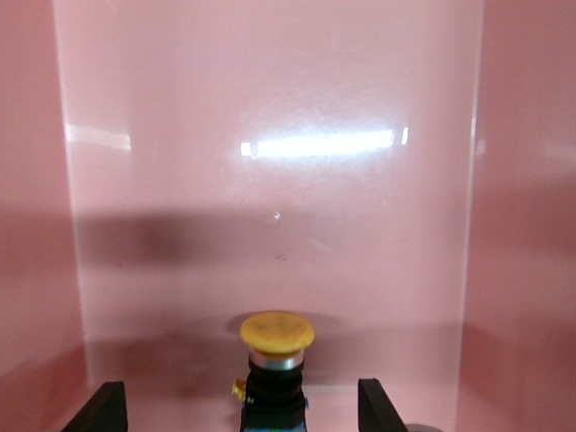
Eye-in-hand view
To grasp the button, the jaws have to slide right.
